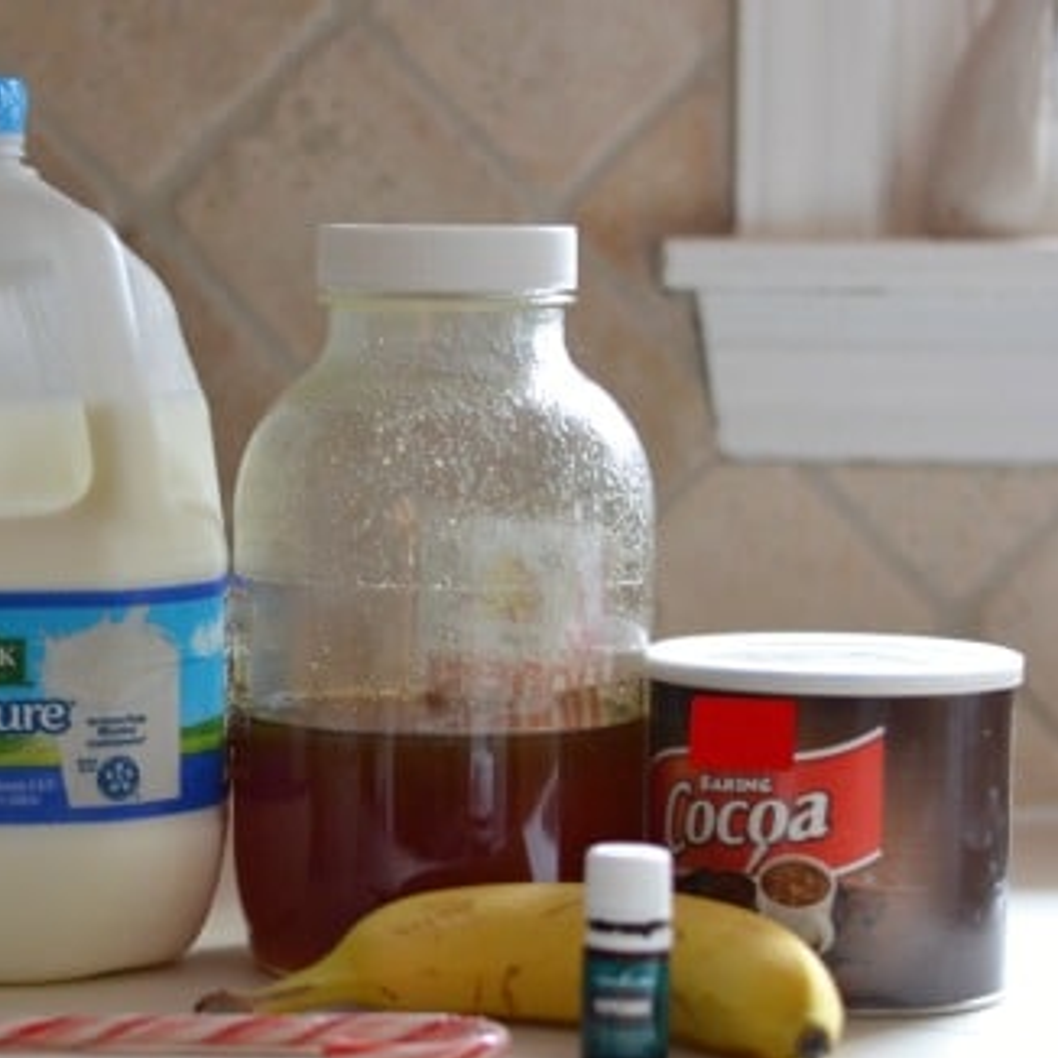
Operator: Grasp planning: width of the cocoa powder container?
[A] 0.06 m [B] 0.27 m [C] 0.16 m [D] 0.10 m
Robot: D
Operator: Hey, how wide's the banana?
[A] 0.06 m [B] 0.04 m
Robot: B
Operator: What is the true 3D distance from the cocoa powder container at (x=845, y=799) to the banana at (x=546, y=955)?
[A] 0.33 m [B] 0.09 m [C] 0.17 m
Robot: B
